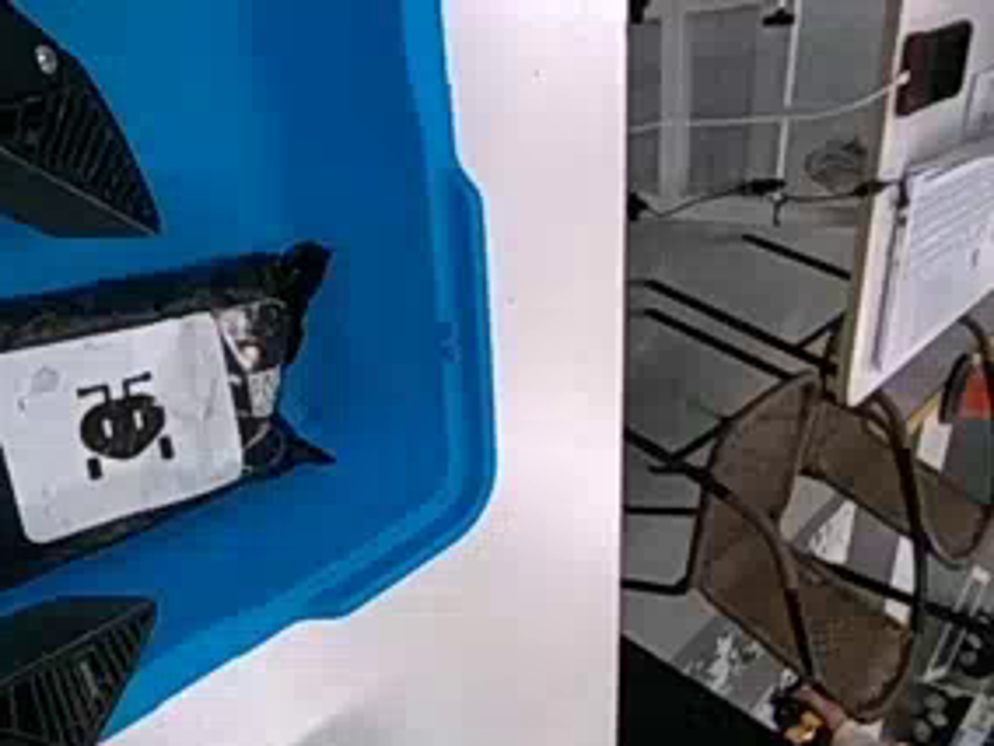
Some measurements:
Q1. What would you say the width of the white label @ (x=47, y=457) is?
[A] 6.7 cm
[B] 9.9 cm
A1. A

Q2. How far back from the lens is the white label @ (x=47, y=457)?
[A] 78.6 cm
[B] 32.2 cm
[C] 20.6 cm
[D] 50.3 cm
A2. C

